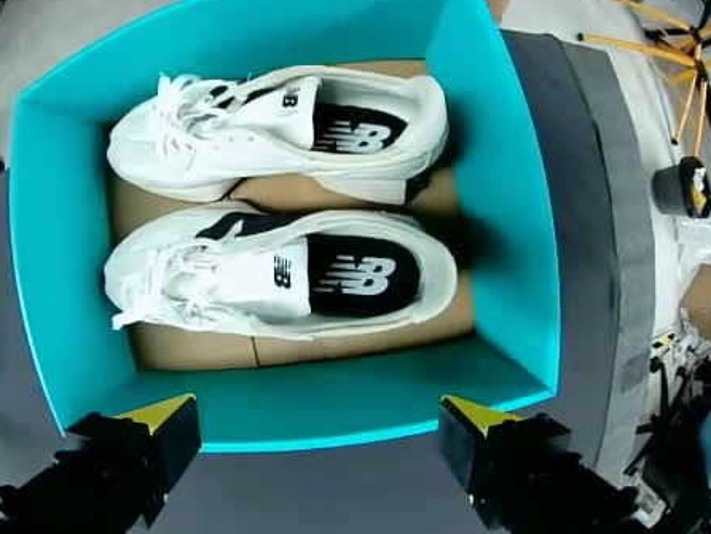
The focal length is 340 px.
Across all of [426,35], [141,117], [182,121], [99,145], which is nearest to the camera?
[182,121]

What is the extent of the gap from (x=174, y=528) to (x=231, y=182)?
480 millimetres

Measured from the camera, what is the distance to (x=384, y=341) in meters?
0.300

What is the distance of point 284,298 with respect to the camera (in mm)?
201

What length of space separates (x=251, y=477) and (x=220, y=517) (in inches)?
3.92

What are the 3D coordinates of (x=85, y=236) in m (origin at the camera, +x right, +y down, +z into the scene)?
(-0.258, -0.032, 0.245)

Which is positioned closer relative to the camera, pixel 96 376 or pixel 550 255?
pixel 550 255

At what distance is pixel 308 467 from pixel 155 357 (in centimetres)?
20.5

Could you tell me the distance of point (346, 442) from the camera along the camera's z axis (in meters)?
0.172

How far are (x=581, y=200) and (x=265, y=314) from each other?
1.137 ft

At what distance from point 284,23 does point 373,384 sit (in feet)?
0.926

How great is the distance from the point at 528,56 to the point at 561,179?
0.493 feet

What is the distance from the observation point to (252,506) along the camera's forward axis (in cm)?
32.0

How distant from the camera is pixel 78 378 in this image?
0.204 m

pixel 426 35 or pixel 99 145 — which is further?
pixel 99 145

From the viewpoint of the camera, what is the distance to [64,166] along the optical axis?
21.5 centimetres

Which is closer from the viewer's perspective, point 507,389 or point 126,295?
point 507,389

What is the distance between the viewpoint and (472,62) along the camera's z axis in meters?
0.196

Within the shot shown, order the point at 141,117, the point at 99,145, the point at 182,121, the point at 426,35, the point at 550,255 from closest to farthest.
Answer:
the point at 550,255, the point at 182,121, the point at 141,117, the point at 426,35, the point at 99,145

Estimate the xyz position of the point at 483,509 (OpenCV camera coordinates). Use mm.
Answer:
(38, 66, 70)

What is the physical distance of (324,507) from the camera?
323 millimetres

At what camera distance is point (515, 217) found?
7.93 inches

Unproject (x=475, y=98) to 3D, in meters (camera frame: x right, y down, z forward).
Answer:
(0.089, -0.121, 0.210)
